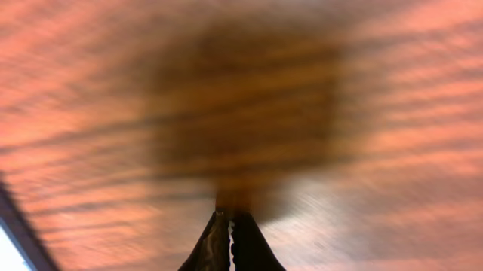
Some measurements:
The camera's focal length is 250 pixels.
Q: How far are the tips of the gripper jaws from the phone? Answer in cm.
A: 9.3 centimeters.
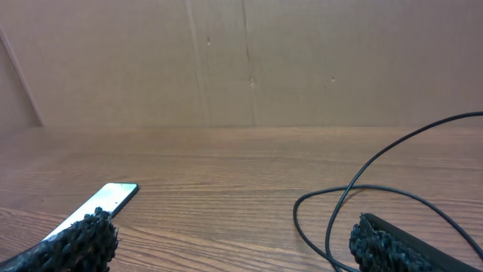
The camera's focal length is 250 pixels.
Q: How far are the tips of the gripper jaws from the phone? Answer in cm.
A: 41.0 centimeters.
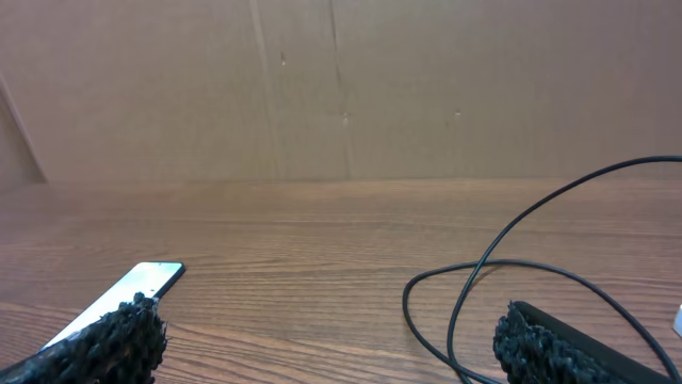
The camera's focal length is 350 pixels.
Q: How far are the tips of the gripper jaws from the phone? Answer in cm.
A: 41.7 centimeters.
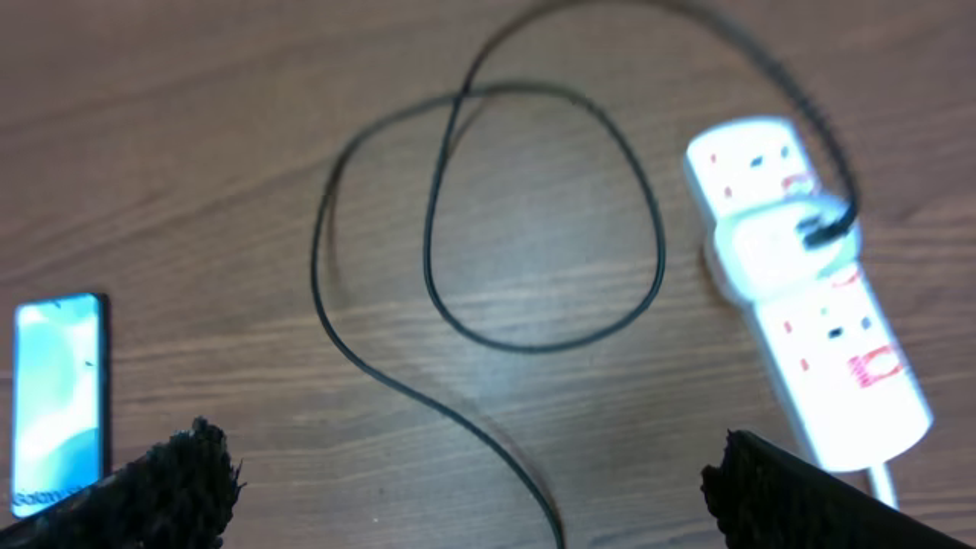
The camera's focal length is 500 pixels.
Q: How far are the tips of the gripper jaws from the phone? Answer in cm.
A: 41.8 centimeters.
